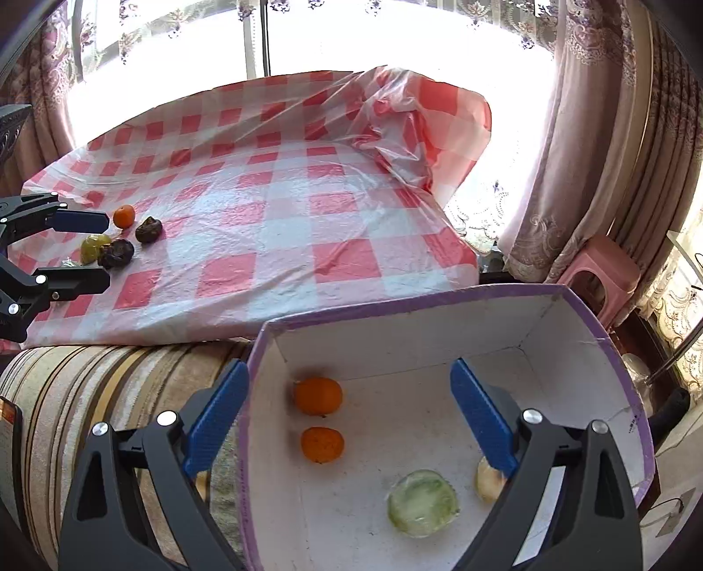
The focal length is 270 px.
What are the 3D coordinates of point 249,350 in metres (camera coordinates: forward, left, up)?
(0.228, 0.091, -0.056)

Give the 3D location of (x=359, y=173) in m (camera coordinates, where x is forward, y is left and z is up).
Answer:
(0.390, -0.014, 0.178)

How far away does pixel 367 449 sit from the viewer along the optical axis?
8.89 inches

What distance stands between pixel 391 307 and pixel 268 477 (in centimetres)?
15.9

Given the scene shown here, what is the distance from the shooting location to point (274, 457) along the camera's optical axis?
0.174m

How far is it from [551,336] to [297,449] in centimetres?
29.8

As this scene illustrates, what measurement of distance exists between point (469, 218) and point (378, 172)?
790mm

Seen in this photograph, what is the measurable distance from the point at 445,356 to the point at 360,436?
0.414 ft

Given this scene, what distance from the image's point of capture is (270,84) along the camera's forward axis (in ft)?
1.675

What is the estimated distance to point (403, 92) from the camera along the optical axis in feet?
0.976

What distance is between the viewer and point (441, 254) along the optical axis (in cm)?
25.2

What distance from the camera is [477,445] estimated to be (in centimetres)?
22.1

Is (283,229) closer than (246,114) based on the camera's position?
Yes

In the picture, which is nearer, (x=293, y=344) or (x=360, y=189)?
(x=293, y=344)

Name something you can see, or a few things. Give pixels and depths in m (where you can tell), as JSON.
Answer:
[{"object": "pale fruit", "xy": [487, 483], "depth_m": 0.169}, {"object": "small shiny scrap", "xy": [70, 262]}]

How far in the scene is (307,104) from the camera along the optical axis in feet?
1.680

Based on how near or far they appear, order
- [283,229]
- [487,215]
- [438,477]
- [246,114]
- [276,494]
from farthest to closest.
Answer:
[487,215] → [246,114] → [283,229] → [438,477] → [276,494]

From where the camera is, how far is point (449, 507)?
0.159 m
